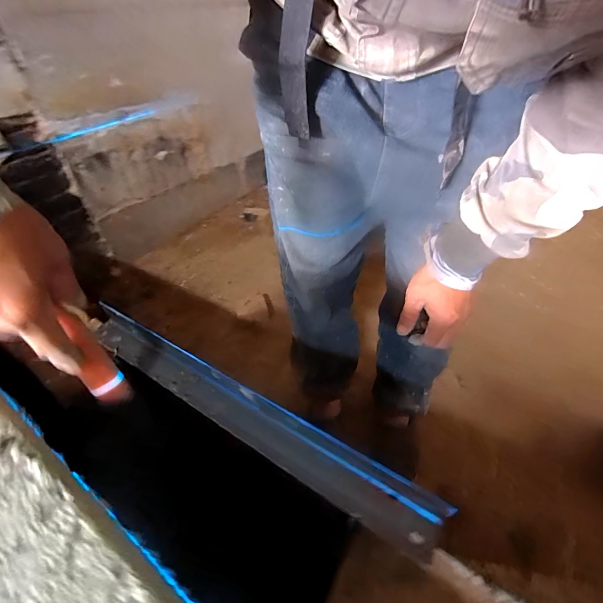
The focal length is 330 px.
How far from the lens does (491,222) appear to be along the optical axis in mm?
367

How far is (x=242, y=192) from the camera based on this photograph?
2.021 metres

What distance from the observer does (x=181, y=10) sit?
1385mm

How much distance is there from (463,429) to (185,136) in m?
1.673

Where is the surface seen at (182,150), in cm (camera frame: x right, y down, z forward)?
(-58.2, -73.9, 159.5)

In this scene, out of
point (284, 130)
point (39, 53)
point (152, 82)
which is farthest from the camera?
point (152, 82)

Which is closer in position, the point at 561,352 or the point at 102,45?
the point at 561,352

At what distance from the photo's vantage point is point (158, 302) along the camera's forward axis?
1.352 metres

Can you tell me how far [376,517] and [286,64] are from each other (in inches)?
17.43

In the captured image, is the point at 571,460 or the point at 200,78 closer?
the point at 571,460

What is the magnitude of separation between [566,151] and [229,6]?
1.846 meters

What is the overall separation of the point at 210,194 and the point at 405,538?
1891mm

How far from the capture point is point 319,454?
298 millimetres

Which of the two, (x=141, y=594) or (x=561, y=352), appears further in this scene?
(x=561, y=352)

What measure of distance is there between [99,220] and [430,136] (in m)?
1.432

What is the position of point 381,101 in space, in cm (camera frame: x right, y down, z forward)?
(9.9, -24.9, 40.5)

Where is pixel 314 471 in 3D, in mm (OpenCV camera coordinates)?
(12, 151, 290)

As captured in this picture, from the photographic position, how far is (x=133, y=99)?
1358 millimetres

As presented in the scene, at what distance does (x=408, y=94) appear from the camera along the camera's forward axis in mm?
402

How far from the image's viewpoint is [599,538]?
66.2cm

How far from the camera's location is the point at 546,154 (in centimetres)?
29.7

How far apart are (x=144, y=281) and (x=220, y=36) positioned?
1.215 meters

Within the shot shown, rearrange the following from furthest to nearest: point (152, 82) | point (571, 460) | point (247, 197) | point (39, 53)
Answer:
1. point (247, 197)
2. point (152, 82)
3. point (39, 53)
4. point (571, 460)
